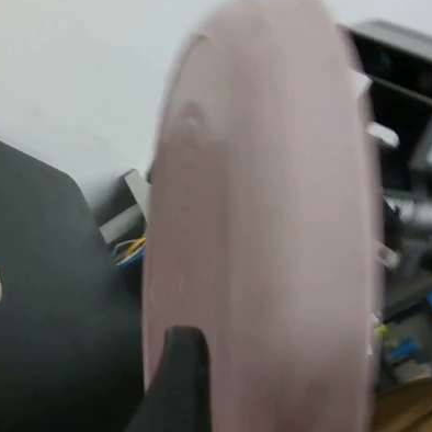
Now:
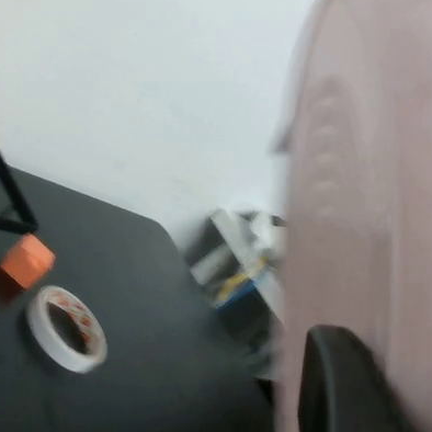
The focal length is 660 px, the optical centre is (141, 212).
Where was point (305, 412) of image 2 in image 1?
on the gripper
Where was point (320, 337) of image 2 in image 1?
on the gripper
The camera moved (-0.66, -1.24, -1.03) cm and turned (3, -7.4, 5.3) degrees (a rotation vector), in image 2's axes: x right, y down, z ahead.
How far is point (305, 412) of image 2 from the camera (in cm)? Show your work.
In image 1: it moves with the camera, so can't triangulate
Depth: about 11.0 cm
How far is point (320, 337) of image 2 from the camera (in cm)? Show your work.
In image 1: it moves with the camera, so can't triangulate
Depth: about 10.7 cm
